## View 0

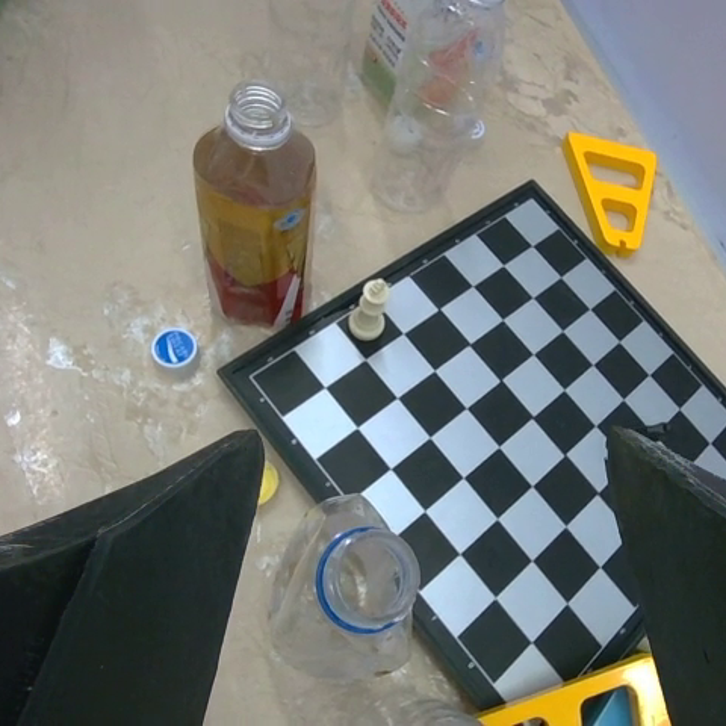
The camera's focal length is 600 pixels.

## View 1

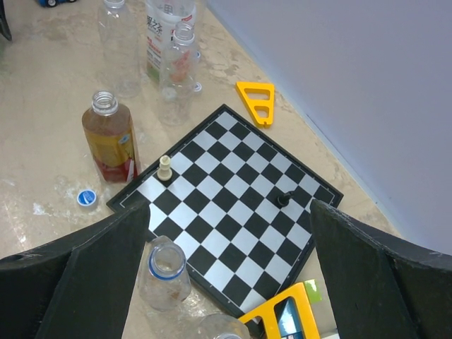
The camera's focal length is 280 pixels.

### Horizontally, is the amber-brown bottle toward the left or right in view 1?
Left.

